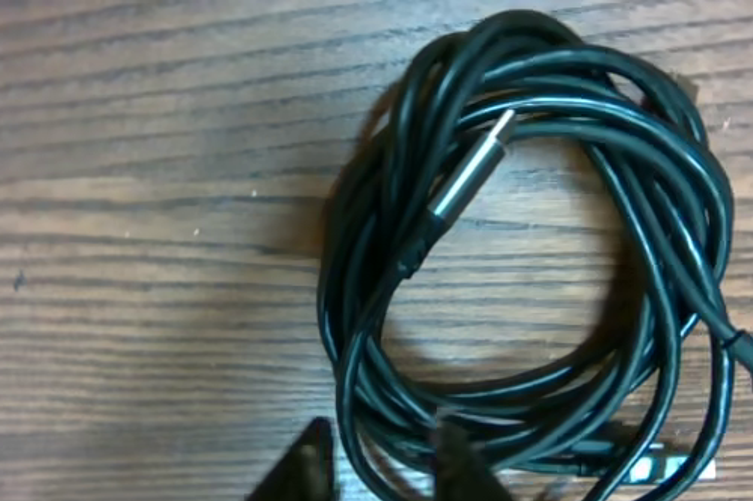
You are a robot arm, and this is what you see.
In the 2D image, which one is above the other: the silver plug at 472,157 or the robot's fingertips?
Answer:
the silver plug at 472,157
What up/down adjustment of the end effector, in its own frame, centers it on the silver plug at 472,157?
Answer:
1.8 inches up
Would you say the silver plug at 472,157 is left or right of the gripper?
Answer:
right
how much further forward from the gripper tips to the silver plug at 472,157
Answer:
1.7 inches
